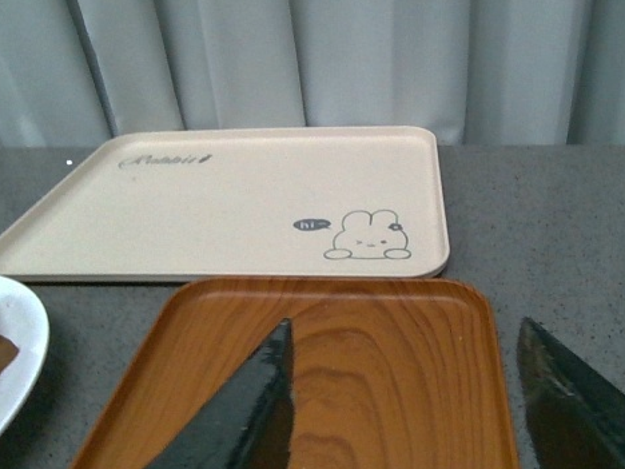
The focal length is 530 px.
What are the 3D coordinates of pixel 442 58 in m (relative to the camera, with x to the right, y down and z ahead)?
(0.137, -0.186, 0.545)

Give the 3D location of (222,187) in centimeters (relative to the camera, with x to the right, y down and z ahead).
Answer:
(-9.0, -4.8, 54.3)

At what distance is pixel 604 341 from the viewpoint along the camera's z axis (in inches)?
12.99

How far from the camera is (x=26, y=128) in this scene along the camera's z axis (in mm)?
682

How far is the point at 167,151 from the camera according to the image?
62.8 cm

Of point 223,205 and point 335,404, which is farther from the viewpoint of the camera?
point 223,205

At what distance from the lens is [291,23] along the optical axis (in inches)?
21.61

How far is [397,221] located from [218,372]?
0.205 m

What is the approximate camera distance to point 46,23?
1.900ft

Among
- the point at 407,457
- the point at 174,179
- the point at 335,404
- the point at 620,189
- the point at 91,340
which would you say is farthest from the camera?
the point at 174,179

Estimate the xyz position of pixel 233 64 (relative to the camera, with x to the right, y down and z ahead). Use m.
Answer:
(-0.085, -0.184, 0.574)

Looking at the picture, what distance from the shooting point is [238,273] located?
42.7 cm

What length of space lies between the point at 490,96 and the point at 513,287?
27.9 cm

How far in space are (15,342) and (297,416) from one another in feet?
0.605

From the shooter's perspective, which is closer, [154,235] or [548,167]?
[154,235]

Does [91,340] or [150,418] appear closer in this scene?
[150,418]

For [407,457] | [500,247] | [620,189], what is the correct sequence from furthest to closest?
1. [620,189]
2. [500,247]
3. [407,457]

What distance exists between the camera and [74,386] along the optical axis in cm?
34.9

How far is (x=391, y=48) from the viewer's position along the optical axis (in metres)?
0.544

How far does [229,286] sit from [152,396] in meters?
0.098

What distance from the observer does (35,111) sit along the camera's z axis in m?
0.651

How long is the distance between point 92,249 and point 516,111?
1.489 feet

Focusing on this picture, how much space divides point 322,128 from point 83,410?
15.18 inches
